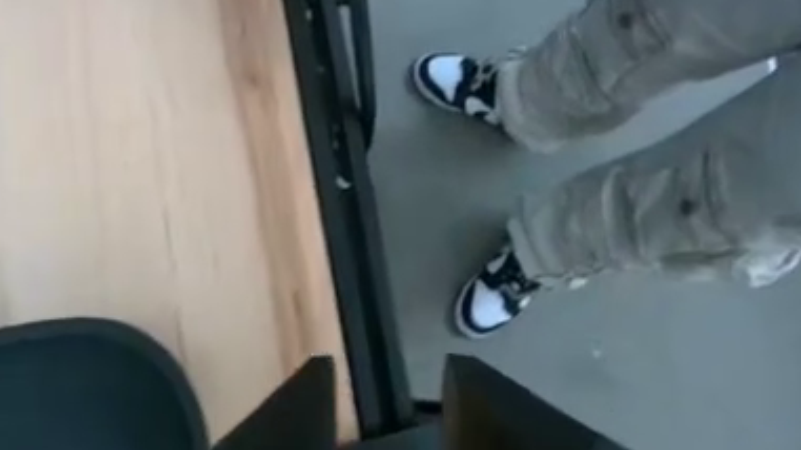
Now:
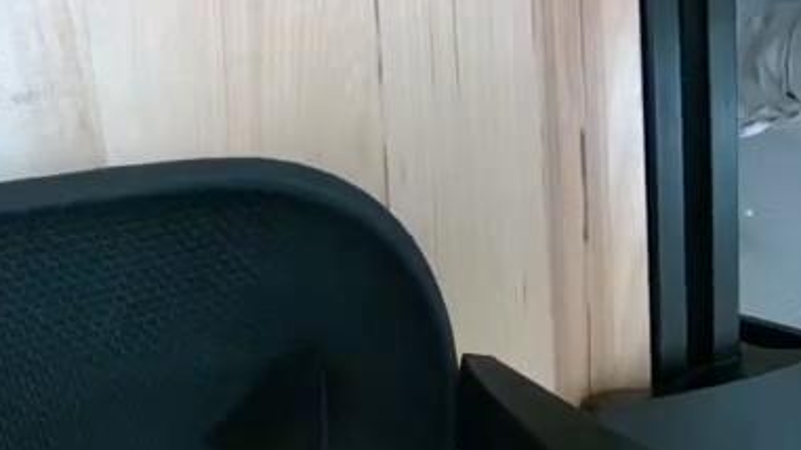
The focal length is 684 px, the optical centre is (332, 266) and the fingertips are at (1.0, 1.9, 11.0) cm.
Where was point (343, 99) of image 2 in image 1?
[151, 284]
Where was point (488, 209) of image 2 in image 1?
[241, 339]
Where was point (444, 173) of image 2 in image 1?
[211, 322]
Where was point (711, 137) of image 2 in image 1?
[377, 298]
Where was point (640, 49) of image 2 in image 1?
[325, 245]
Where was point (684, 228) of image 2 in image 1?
[368, 349]
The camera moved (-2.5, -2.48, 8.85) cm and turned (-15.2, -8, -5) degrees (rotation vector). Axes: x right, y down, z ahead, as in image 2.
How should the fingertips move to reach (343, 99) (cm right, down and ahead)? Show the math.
In image 1: (151, 284)
Lens distortion: small
Corrected for the turn = (151, 284) rotated by (15.2, 8, 5) degrees = (254, 89)
Parallax in x = 254 - 343 = -89 px
Pixels from centre = 254 - 332 = -78 px
Depth = (focal length × move right - pixels from centre × move ahead) / parallax = (684 × (-2.5) - (-78) × 8.85) / (-89) = (-1710 - (-690.3)) / (-89) = -1019.7 / (-89) = 11.5 cm
Right of the camera = (x - centre x) × depth / focal length = (343 - 332) × 11.5 / 684 = 0.2 cm
Down from the camera = (y - centre y) × depth / focal length = (99 - 266) × 11.5 / 684 = -2.8 cm
From the fingertips = (right, down, depth) - fingertips = (0.2, -2.8, 11.5) - (1.0, 1.9, 11.0) = (-0.8, -4.7, 0.5) cm
Between the fingers? no
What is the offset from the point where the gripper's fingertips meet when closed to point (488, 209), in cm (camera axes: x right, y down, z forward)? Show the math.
In image 1: (241, 339)
Lens distortion: small
Corrected for the turn = (241, 339) rotated by (15.2, 8, 5) degrees = (339, 152)
Parallax in x = 339 - 488 = -149 px
Pixels from centre = 339 - 332 = 7 px
Depth = (focal length × move right - pixels from centre × move ahead) / parallax = (684 × (-2.5) - 7 × 8.85) / (-149) = (-1710 - 61.95) / (-149) = -1771.95 / (-149) = 11.9 cm
Right of the camera = (x - centre x) × depth / focal length = (488 - 332) × 11.9 / 684 = 2.7 cm
Down from the camera = (y - centre y) × depth / focal length = (209 - 266) × 11.9 / 684 = -1.0 cm
From the fingertips = (right, down, depth) - fingertips = (2.7, -1.0, 11.9) - (1.0, 1.9, 11.0) = (1.7, -2.9, 0.9) cm
Between the fingers? no
